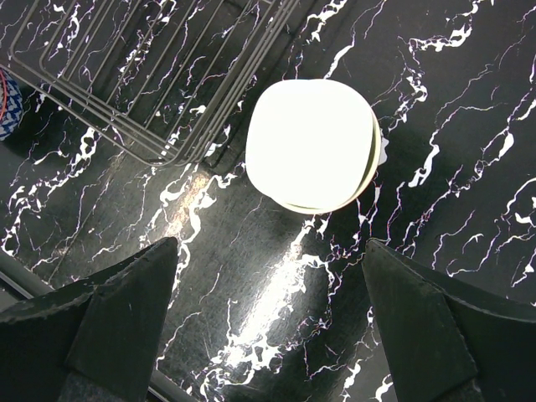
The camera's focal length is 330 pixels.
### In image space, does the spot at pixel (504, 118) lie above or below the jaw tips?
Above

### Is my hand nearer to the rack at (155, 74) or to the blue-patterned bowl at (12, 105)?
The rack

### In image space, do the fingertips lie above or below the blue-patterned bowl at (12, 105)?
Below

